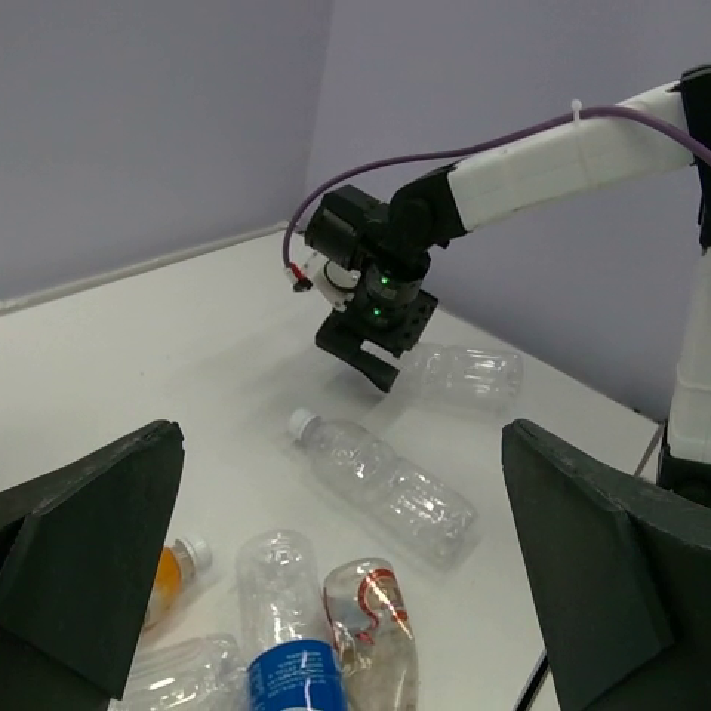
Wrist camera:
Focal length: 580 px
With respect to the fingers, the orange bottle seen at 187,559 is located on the left.
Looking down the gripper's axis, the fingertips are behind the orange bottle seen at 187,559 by 79 mm.
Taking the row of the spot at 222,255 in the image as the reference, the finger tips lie below it.
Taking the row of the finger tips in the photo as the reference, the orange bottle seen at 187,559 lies below it.
